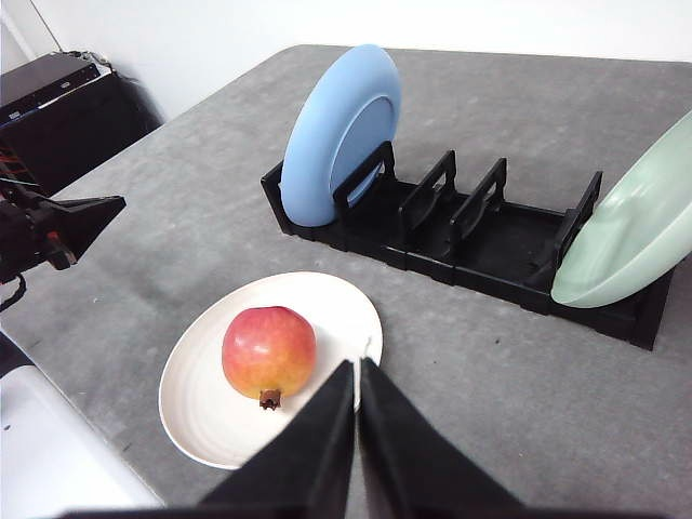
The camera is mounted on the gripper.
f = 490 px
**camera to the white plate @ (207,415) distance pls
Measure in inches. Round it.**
approximately 16 in

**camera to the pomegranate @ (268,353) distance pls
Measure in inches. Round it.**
approximately 15 in

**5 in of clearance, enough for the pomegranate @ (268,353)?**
yes

